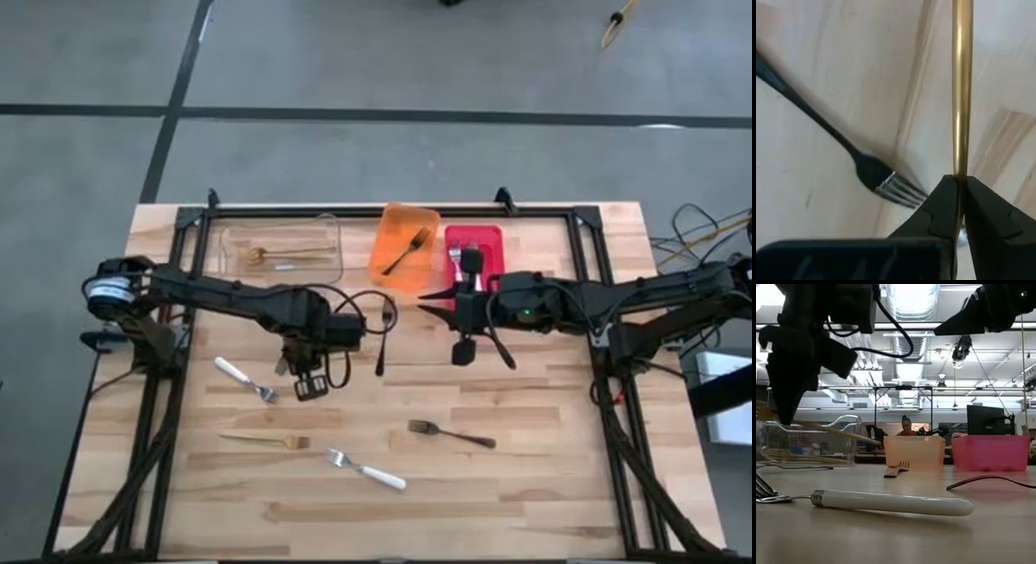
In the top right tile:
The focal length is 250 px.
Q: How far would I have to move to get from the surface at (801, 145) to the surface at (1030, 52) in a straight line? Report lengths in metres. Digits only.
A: 0.161
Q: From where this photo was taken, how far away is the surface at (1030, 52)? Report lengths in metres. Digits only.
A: 0.141
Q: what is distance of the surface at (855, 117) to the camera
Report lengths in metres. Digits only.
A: 0.172
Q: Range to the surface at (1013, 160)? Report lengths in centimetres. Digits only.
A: 17.0
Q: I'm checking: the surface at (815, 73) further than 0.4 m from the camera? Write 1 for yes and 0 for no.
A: 0
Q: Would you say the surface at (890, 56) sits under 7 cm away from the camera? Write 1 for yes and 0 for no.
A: 0
